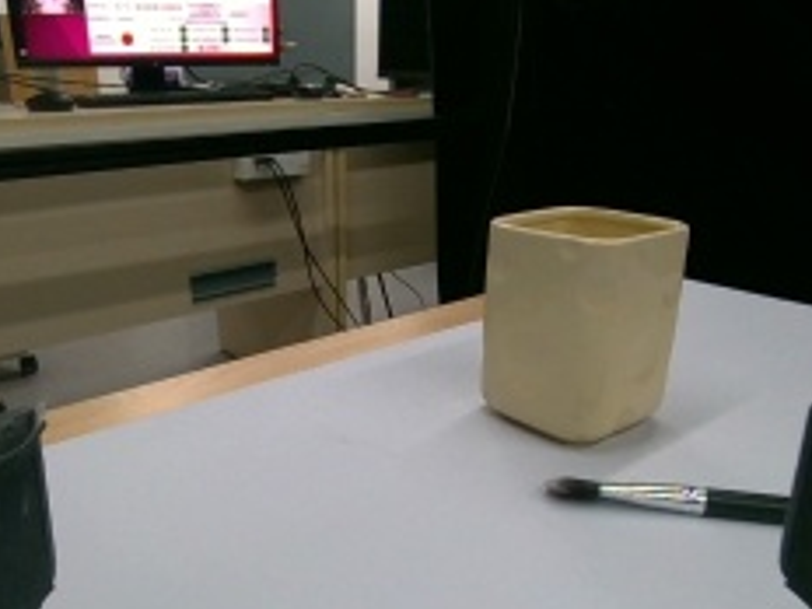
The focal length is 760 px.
Tell me if the cup is wider than 0.044 m. Return JSON.
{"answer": true}
What's the camera depth reading for the cup (m)? Round it. Return JSON.
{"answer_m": 0.36}
